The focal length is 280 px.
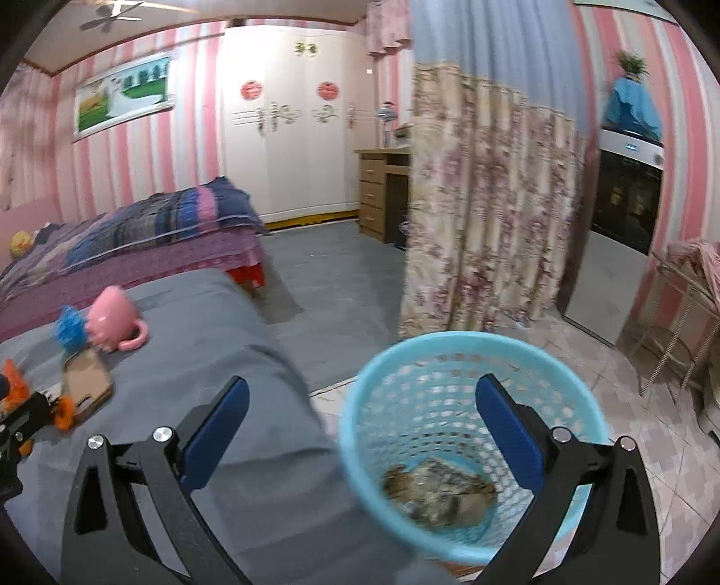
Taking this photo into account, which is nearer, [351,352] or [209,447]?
[209,447]

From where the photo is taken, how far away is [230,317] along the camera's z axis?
343 millimetres

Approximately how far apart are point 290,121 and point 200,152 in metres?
1.087

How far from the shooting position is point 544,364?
0.253m

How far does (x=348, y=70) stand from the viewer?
214.2 cm

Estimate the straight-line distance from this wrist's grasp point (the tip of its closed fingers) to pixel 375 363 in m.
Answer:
0.136

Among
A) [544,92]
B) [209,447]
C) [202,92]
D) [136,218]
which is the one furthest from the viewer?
[202,92]

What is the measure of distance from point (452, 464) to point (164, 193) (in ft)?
9.712

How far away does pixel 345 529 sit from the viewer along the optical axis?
132mm

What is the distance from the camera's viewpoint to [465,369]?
0.313m

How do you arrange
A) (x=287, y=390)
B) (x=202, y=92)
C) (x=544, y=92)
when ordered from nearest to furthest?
(x=287, y=390)
(x=544, y=92)
(x=202, y=92)

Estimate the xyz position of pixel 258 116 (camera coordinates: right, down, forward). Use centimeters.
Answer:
(-92.1, -160.9, 199.0)

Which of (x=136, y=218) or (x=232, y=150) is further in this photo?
(x=232, y=150)

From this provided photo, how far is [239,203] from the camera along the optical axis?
113.2cm

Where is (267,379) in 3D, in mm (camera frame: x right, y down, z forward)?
(-94, 84, 258)

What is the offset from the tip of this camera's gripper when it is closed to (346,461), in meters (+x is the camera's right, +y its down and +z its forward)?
(-0.011, 0.079, 0.040)

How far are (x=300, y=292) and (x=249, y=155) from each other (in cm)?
157.0

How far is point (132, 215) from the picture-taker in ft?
3.461

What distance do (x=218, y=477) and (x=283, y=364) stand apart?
6.37 inches

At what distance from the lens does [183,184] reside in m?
2.373

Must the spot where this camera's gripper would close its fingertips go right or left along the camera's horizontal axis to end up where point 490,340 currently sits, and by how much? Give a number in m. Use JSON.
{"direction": "right", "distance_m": 0.149}

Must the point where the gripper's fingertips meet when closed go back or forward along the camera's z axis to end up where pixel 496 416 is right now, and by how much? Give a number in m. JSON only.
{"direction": "back", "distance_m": 0.044}

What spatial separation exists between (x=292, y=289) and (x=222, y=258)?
1.516ft

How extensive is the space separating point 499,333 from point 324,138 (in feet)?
7.652

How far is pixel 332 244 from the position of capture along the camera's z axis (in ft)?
6.991

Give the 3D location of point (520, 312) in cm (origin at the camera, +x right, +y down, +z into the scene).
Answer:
(69.4, 7.5, 106.4)

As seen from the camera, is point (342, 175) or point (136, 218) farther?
point (342, 175)
